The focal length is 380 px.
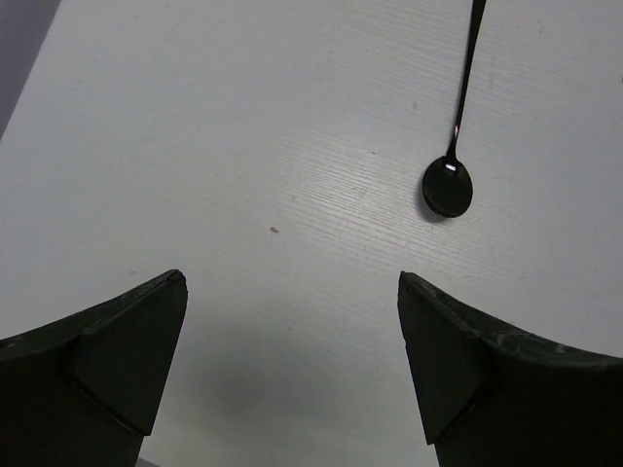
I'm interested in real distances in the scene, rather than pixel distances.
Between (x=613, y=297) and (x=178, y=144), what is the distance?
1.204 ft

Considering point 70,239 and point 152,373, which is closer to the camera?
point 152,373

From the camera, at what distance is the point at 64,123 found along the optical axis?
328mm

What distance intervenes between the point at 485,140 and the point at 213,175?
0.731 ft

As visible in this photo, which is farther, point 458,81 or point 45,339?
point 458,81

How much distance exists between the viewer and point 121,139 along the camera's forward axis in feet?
1.062

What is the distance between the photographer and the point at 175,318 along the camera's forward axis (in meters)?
0.140

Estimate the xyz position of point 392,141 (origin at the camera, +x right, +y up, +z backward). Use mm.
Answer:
(72, 78, -310)

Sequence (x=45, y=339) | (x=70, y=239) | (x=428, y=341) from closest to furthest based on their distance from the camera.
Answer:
(x=45, y=339) → (x=428, y=341) → (x=70, y=239)

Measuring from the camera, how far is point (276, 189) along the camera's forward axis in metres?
0.313

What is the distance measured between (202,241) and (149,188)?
2.56 inches

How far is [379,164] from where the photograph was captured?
0.309 m

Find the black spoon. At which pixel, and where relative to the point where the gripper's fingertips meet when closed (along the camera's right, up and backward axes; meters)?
(448,184), offset (0.115, 0.057, -0.141)

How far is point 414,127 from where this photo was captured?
0.310 meters

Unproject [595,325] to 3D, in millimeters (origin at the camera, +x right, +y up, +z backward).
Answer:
(224, -68, -290)

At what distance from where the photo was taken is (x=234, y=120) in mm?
319

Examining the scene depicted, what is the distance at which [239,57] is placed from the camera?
0.323 m

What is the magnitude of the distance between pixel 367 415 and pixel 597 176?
261 mm
